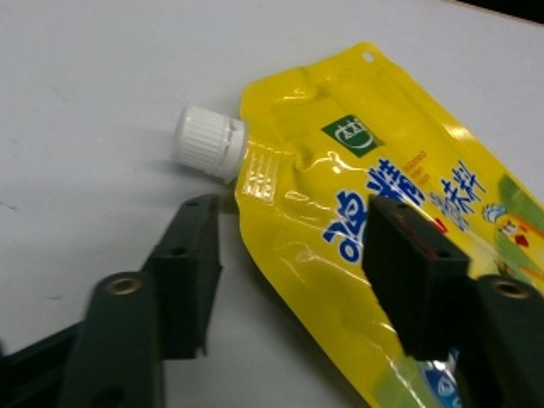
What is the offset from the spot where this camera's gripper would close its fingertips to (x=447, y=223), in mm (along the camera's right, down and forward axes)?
(62, 0, 30)

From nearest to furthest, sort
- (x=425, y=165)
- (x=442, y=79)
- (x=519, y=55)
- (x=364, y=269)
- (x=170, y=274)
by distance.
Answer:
(x=170, y=274), (x=364, y=269), (x=425, y=165), (x=442, y=79), (x=519, y=55)

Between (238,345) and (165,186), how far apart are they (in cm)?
5.9

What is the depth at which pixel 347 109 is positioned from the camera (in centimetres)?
16.1

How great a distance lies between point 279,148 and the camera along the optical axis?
11.9cm

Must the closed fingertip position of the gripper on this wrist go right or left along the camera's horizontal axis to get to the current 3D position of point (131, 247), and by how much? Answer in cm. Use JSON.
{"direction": "left", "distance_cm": 4.8}

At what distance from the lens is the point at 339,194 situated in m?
0.113

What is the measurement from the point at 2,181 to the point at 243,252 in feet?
0.249

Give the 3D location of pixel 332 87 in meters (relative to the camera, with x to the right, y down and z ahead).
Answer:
(0.027, -0.053, 0.169)

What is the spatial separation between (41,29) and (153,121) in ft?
0.196

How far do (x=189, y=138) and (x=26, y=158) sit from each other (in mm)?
53

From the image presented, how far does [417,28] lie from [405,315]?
0.874 feet

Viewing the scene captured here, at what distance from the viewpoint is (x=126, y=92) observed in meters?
0.142

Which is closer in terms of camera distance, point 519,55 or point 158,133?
point 158,133

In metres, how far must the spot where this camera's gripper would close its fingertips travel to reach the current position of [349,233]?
0.019

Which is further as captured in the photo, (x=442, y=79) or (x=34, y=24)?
(x=442, y=79)

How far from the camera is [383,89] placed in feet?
0.604

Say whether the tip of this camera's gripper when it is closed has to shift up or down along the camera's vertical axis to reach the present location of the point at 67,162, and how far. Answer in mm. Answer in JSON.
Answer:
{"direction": "up", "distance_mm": 21}

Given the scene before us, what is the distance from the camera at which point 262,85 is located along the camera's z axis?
14.8 centimetres

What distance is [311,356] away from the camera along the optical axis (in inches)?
4.45

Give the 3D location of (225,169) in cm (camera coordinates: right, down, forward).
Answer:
(-1.4, -1.0, 11.1)

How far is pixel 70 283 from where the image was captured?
0.330 ft

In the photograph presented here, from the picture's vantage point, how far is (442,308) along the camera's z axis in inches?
2.84

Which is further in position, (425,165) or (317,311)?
(425,165)

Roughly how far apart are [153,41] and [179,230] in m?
0.120

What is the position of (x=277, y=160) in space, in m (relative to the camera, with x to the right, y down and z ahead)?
(0.002, -0.014, 0.116)

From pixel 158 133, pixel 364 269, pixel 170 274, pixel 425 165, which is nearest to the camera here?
pixel 170 274
